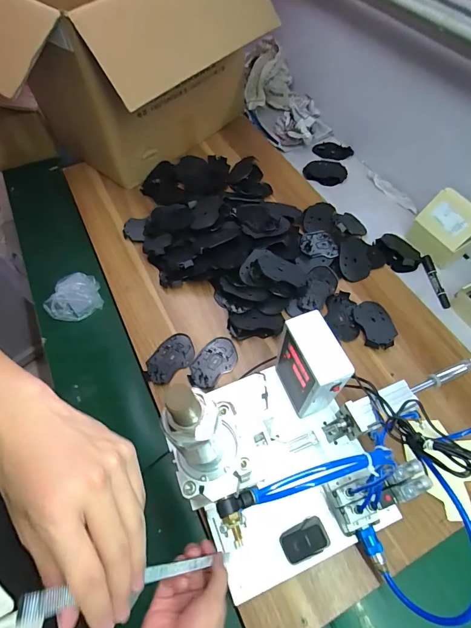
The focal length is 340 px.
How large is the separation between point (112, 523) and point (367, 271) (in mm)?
747

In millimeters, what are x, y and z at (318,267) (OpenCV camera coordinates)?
(192, -107, 790)

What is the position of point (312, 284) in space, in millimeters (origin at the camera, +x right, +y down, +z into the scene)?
(169, -65, 758)

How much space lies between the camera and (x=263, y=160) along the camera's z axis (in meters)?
1.051

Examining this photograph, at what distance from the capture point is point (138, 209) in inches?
35.37

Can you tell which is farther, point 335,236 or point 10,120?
point 10,120

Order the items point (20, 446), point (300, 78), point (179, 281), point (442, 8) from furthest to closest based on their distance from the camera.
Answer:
1. point (300, 78)
2. point (442, 8)
3. point (179, 281)
4. point (20, 446)

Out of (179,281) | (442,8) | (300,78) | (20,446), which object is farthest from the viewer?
(300,78)

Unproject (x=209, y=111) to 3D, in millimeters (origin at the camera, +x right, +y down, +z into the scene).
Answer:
(-79, -619, 1049)

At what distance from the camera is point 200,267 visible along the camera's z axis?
0.758m

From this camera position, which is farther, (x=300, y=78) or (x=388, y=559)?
(x=300, y=78)

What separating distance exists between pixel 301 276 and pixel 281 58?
2.881ft

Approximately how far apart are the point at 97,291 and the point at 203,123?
25.83 inches

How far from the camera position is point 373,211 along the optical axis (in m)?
0.950

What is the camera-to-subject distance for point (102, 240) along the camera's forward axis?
87.8 cm

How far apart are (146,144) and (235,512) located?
0.914 metres

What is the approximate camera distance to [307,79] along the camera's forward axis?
1278 millimetres

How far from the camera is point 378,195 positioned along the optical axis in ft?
3.229

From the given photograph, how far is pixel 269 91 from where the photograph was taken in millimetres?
1163

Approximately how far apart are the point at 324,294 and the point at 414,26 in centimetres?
86.0

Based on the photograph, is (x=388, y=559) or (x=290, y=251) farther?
(x=290, y=251)

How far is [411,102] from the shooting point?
1.256 metres

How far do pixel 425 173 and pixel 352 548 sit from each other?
1.484m
